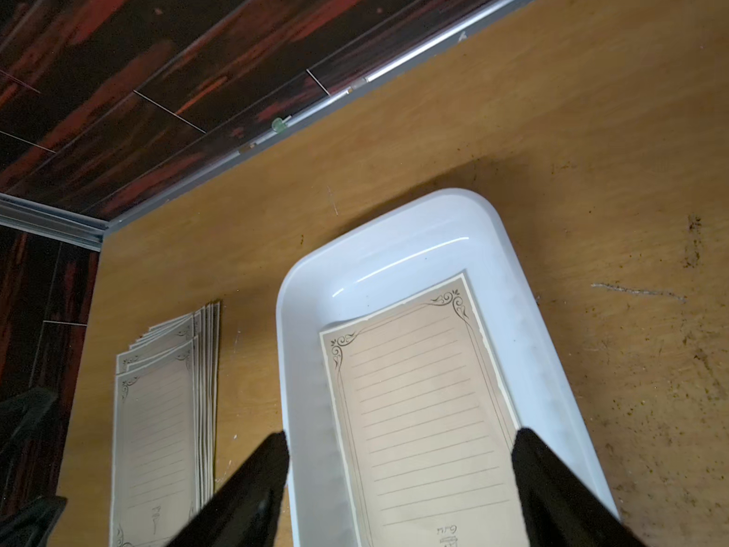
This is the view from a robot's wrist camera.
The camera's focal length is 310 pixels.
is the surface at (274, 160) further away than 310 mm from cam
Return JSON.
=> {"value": true}
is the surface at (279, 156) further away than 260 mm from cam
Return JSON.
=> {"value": true}
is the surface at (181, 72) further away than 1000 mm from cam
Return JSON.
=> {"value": false}
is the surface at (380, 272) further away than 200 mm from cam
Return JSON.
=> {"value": true}
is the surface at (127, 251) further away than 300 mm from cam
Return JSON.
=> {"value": true}
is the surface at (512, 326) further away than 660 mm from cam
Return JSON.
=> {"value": false}
